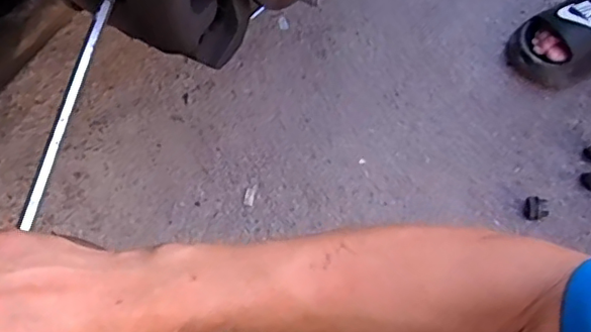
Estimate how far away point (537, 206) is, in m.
0.758
